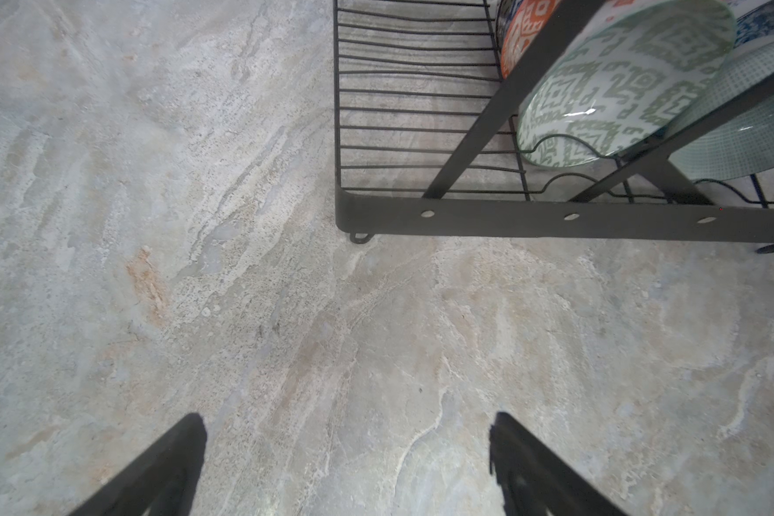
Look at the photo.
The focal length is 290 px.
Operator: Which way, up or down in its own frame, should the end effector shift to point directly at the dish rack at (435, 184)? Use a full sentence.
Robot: In the tool frame, the vertical direction toward the dish rack at (435, 184) is up.
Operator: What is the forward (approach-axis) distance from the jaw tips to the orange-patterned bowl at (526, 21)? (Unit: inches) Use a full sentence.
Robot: The forward distance from the fingertips along the tool axis to the orange-patterned bowl at (526, 21) is 8 in.
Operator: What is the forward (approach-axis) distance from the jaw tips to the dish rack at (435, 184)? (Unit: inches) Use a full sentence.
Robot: The forward distance from the fingertips along the tool axis to the dish rack at (435, 184) is 4 in.
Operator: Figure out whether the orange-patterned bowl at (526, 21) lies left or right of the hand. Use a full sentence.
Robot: Relative to the end effector, the orange-patterned bowl at (526, 21) falls on the right.
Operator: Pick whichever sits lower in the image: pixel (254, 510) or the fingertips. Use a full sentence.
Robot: Pixel (254, 510) is lower in the image.
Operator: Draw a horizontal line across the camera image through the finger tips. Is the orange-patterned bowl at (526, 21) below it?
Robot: No.
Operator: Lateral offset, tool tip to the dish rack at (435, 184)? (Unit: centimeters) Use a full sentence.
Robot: Relative to the jaws, the side-to-side position of the dish rack at (435, 184) is 5 cm to the right.
